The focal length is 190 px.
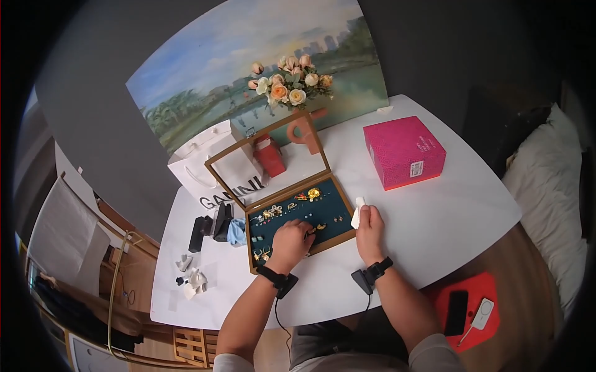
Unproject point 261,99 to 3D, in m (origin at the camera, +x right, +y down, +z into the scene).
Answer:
(-0.200, -0.435, 0.773)

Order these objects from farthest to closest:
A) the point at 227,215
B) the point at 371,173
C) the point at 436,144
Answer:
the point at 227,215
the point at 371,173
the point at 436,144

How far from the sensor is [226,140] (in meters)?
0.57

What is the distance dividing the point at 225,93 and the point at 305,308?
0.90 m

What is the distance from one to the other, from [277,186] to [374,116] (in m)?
0.58

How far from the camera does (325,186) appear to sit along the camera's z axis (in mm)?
655

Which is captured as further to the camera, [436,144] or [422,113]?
[422,113]

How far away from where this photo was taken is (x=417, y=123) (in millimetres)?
556

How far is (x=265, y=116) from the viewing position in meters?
0.83

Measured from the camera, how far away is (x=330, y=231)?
1.774 feet

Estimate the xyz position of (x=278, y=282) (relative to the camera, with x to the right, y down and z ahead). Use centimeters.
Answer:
(-5.9, 19.1, 38.2)

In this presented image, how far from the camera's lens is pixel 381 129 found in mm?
598

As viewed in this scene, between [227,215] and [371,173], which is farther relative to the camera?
[227,215]

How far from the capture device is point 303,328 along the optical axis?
61.4 cm

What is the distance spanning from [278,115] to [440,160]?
27.92 inches

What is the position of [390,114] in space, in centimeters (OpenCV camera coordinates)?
(42.4, -40.1, 81.7)

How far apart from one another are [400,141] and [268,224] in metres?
0.52

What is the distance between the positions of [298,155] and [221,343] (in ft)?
2.53

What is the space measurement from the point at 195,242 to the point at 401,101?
4.102 feet

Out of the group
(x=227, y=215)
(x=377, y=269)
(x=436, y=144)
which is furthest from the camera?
(x=227, y=215)

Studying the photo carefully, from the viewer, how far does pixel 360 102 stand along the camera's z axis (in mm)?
843

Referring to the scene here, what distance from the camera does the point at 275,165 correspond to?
2.612ft

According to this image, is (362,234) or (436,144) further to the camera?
(436,144)
